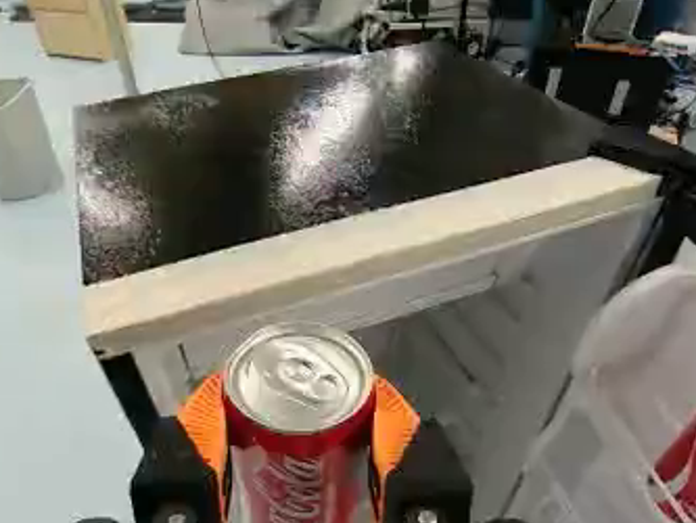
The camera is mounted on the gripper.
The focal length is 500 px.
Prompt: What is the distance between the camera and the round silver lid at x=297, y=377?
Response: 18.9 cm

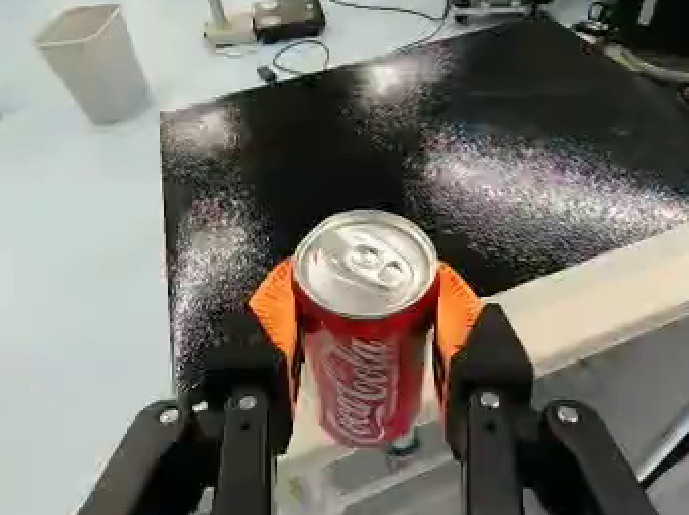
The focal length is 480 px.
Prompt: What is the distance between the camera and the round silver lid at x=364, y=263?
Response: 19.0 cm

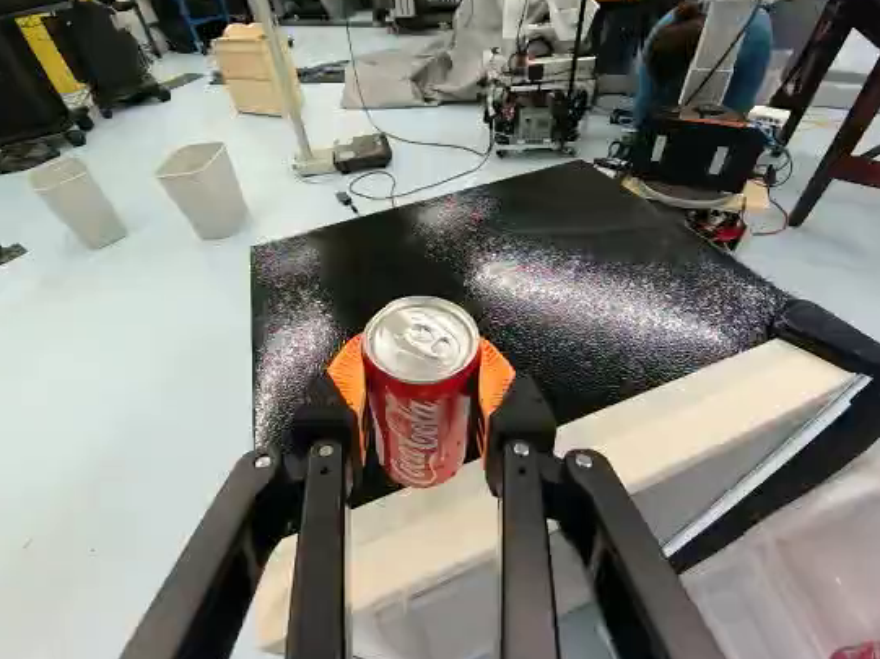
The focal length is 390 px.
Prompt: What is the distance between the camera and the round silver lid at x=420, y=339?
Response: 19.3 cm

